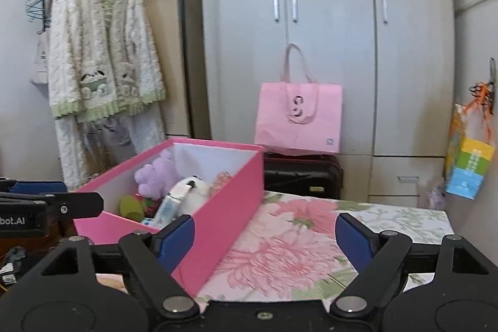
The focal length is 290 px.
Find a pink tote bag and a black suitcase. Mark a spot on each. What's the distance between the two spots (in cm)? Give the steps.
Pink tote bag: at (299, 118), depth ≈ 106.4 cm
Black suitcase: at (310, 175), depth ≈ 101.5 cm
Offset in the image plane ≈ 20.7 cm
Depth offset = 106.4 - 101.5 = 4.9 cm
Distance = √(offset in the image plane² + depth offset²) = √(20.7² + 4.9²) = 21.3 cm
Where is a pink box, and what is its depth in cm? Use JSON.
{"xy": [221, 219], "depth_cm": 38.4}
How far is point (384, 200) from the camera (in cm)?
123.2
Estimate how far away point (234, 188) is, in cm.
42.0
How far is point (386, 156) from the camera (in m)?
1.167
